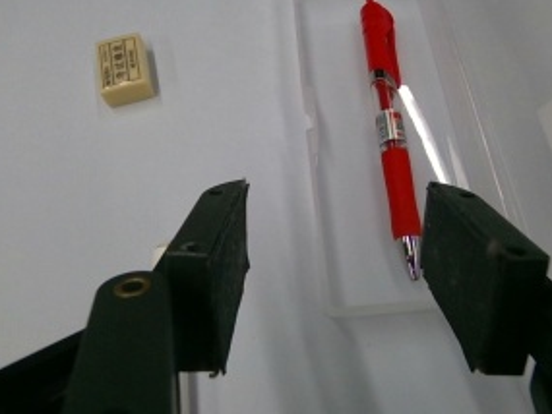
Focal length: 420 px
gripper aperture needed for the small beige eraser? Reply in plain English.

Looks like 2.4 centimeters.

